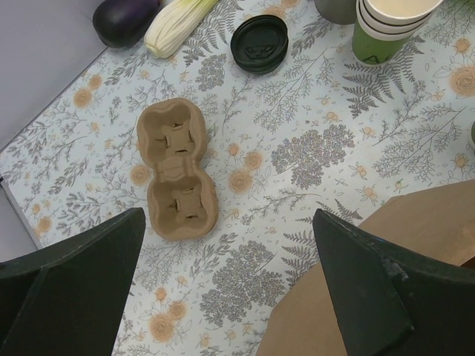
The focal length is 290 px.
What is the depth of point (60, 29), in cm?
49.6
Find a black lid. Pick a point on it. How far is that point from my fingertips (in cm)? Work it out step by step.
Where the fingertips would meet: pixel (228, 216), depth ≈ 14.9 cm
Black lid: pixel (260, 41), depth ≈ 47.0 cm
Forward = object depth - fingertip depth = 47.0 - 14.9 = 32.1 cm
Right of the fingertips ≈ 4.8 cm
Down from the fingertips ≈ -24.5 cm
Distance = sqrt(forward^2 + right^2 + down^2) = sqrt(32.1^2 + 4.8^2 + (-24.5)^2) = 40.7 cm
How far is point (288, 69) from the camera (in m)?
0.482
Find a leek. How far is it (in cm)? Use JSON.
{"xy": [172, 26], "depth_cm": 49.4}
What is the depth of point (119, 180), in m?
0.532
